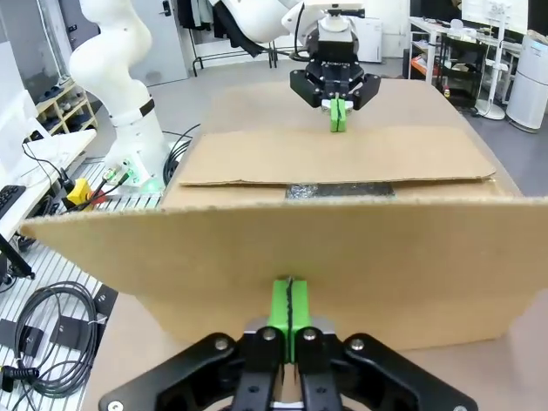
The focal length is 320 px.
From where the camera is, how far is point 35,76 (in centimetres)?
243.4

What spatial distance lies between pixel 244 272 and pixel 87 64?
567mm

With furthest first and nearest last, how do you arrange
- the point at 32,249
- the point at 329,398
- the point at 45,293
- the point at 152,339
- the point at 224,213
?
1. the point at 32,249
2. the point at 45,293
3. the point at 152,339
4. the point at 224,213
5. the point at 329,398

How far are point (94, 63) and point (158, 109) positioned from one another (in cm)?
265.2

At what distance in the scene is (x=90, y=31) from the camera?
10.265 ft

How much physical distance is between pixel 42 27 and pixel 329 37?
3799mm

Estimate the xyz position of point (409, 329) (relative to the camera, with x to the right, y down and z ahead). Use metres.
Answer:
(0.108, 0.098, 0.218)

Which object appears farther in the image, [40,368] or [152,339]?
[40,368]

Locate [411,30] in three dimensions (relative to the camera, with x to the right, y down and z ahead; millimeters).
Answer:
(1408, -1807, 2619)

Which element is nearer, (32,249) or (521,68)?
(32,249)

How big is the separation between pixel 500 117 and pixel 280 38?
2.669 meters

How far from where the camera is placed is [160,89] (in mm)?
3426

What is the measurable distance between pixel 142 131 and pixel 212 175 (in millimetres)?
470

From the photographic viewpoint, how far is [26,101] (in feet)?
2.720

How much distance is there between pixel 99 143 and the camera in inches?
104.48

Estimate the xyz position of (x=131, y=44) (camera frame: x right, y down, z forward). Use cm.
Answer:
(-31.7, -36.2, 58.3)

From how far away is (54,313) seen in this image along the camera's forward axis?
488mm

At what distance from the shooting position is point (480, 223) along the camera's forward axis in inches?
4.82

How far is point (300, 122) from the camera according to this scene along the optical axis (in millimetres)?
615

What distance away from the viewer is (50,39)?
2563 millimetres

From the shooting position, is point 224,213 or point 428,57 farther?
point 428,57

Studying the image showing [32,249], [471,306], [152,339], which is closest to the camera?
[471,306]

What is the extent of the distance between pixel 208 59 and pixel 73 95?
178.0cm
